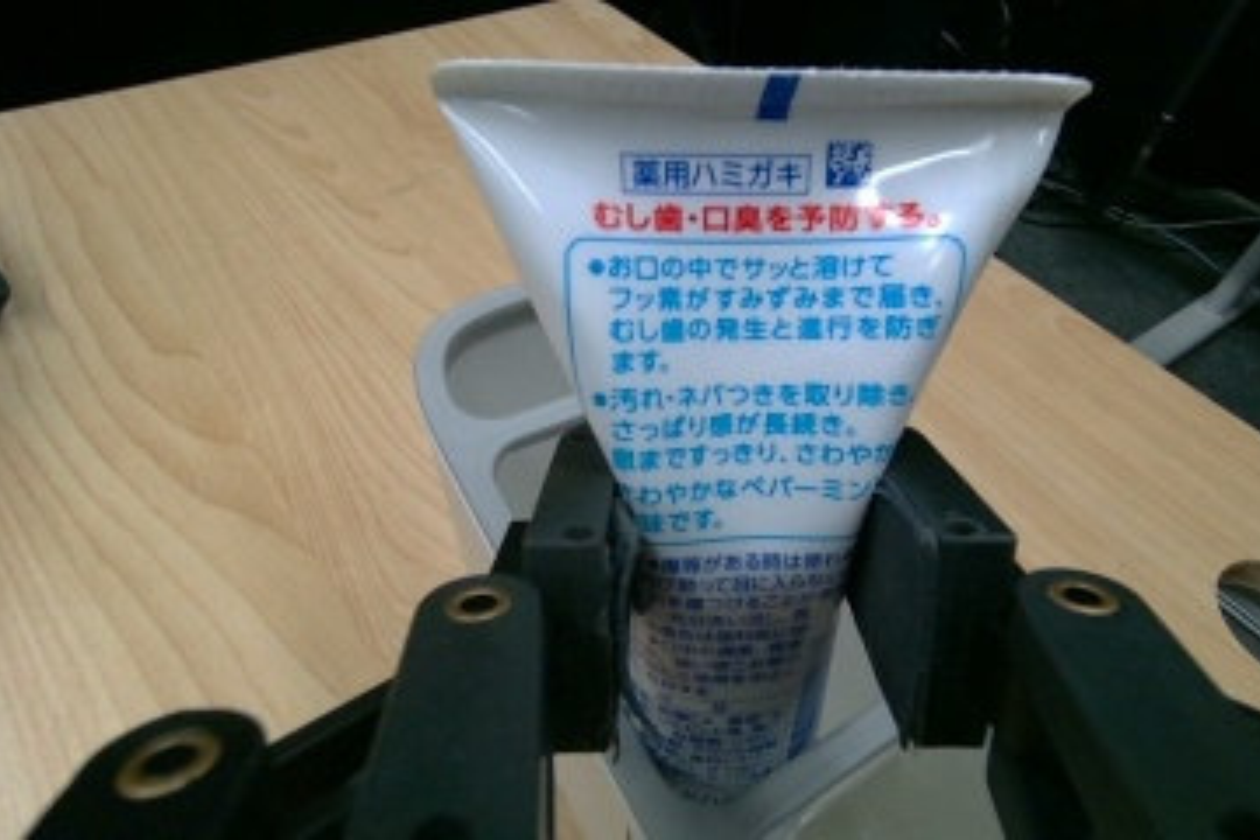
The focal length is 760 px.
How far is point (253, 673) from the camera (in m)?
0.220
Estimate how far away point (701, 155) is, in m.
0.071
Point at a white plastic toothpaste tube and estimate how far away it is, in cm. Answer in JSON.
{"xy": [754, 218], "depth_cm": 7.2}
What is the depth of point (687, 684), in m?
0.089
